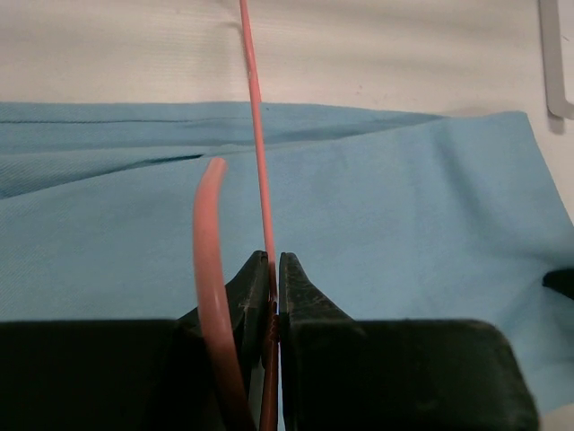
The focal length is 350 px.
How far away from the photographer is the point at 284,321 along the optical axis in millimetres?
76

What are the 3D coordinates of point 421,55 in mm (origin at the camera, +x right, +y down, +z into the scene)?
(125, -157, 331)

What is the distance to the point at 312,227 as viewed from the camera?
0.824ft

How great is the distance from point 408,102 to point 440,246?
5.24 inches

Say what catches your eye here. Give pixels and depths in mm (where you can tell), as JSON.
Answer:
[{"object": "wire", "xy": [256, 134]}, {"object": "curved hook", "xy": [204, 233]}, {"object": "cloth", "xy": [403, 206], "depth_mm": 278}]

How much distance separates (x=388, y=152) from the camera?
0.272 metres

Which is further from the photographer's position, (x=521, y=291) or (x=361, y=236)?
(x=521, y=291)

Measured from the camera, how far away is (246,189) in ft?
0.782

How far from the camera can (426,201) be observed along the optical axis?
0.285 metres

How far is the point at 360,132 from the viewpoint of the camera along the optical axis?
0.282m

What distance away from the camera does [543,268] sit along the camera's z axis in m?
0.302

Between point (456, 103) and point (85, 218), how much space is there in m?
0.334

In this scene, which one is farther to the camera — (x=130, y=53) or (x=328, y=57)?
(x=328, y=57)

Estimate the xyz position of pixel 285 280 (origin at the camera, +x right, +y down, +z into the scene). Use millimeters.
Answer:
(-1, 18, 106)

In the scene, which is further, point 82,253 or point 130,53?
point 130,53

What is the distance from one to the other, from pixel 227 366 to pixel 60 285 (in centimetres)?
18.9

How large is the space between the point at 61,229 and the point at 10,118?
70 mm

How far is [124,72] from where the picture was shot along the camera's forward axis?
228 millimetres
